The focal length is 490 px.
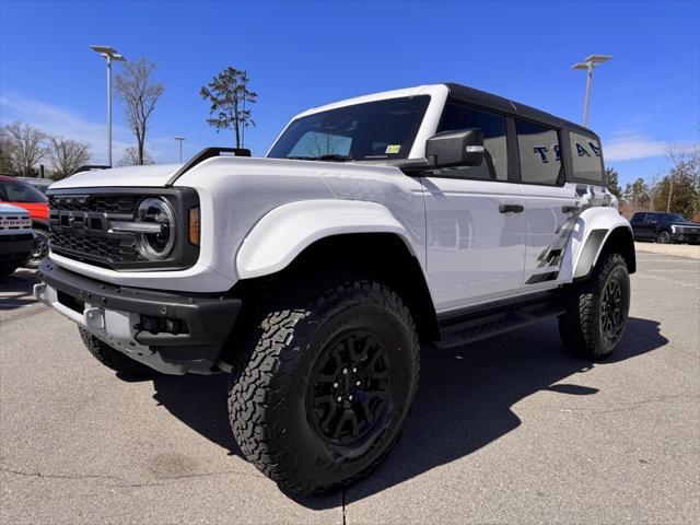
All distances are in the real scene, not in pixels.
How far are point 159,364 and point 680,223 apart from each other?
2655 cm

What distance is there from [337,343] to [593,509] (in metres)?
1.34

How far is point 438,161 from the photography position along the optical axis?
2.49 metres

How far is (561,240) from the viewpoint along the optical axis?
3.84m

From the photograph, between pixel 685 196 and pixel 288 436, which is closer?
pixel 288 436

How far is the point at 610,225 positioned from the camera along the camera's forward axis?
4145 millimetres

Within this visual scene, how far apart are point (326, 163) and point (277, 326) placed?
81 centimetres

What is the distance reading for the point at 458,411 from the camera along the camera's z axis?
3141mm

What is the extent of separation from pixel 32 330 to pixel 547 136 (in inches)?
199

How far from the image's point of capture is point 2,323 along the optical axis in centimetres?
501

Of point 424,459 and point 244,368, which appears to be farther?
point 424,459

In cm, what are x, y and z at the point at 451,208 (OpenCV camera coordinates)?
(57, -31, 277)

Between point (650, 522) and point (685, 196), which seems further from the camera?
point (685, 196)

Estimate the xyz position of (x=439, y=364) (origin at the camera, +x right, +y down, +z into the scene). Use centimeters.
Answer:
(74, 85, 406)

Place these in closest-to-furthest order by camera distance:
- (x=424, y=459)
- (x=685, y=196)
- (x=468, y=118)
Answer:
(x=424, y=459) → (x=468, y=118) → (x=685, y=196)

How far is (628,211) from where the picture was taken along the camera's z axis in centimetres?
5462

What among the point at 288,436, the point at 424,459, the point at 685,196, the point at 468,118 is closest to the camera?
the point at 288,436

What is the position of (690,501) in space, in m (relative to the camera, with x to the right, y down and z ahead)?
(1.56, 1.09, 2.24)

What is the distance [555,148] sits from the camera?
4.05m

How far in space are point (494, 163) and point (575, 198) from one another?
1.15 m

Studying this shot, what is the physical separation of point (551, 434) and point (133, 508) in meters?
2.23

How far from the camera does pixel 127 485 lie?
7.32 feet

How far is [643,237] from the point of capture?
24594mm
